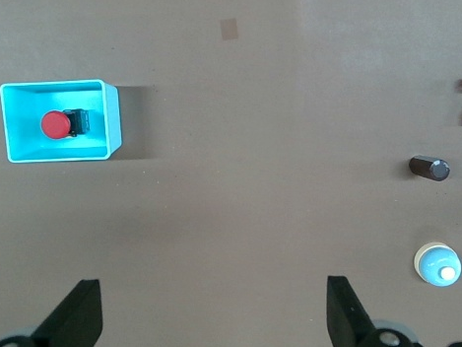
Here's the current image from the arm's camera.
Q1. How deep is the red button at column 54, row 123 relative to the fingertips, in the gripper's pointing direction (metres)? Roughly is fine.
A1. About 0.35 m.

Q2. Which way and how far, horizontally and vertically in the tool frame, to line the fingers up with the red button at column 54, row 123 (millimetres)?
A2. The sideways and vertical offset from the gripper's axis to the red button at column 54, row 123 is 238 mm to the left and 57 mm up.

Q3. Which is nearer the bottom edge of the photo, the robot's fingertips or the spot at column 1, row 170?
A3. The robot's fingertips are nearer the bottom of the photo than the spot at column 1, row 170.

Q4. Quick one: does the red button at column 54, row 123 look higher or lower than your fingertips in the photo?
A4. The red button at column 54, row 123 is higher in the photo.

